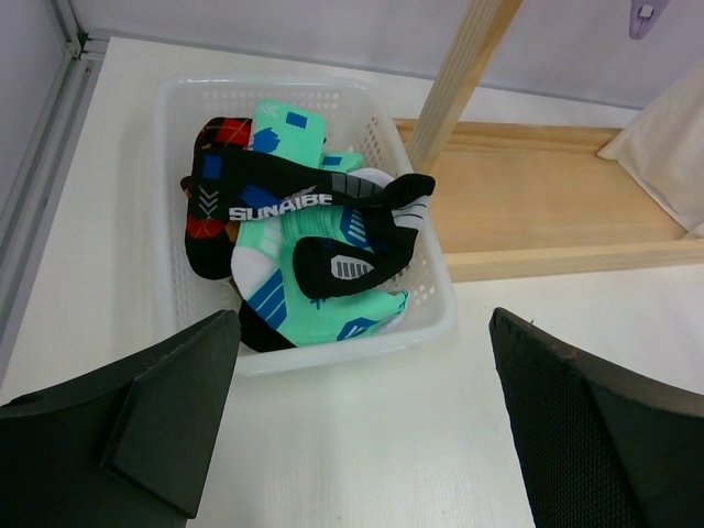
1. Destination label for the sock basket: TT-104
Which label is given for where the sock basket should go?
The sock basket should go to TT-104.
2. Depth of point (x=672, y=128) minus depth of the basket at (x=441, y=317)?
about 231 mm
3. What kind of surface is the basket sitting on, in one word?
Table
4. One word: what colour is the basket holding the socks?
White
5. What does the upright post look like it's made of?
Light-coloured wood
6. In this picture, how far from the camera is the socks at (x=314, y=248)?
about 421 mm
